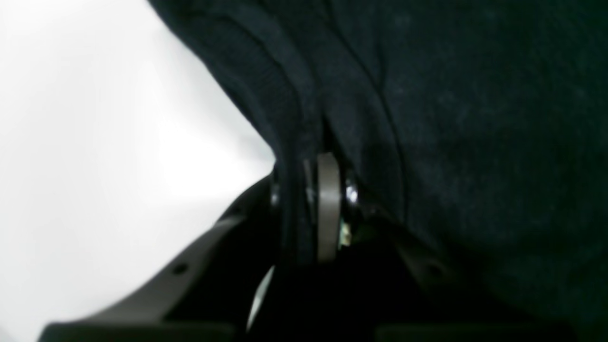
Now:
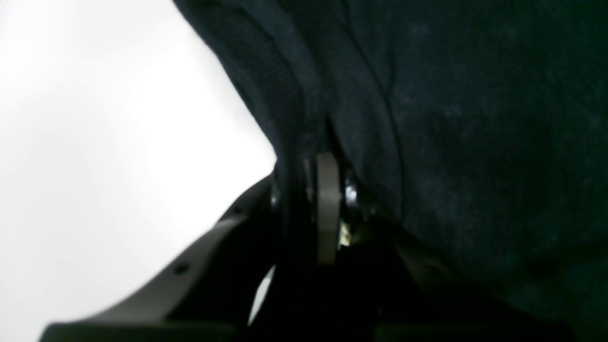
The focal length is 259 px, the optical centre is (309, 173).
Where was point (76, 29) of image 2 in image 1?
out of view
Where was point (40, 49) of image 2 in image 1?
out of view
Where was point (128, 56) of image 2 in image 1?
out of view
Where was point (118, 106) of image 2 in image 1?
out of view
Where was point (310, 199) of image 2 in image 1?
moved
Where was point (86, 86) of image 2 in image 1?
out of view
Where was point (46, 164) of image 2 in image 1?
out of view
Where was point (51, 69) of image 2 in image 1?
out of view
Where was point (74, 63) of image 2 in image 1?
out of view
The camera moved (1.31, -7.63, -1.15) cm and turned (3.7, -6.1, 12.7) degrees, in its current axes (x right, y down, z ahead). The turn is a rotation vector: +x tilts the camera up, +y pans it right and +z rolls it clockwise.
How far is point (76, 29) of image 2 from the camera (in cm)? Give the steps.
Match in image 1: out of view, so can't triangulate
Estimated depth ≈ 14.8 cm
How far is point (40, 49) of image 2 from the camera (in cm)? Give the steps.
Match in image 1: out of view, so can't triangulate
Estimated depth ≈ 15.2 cm
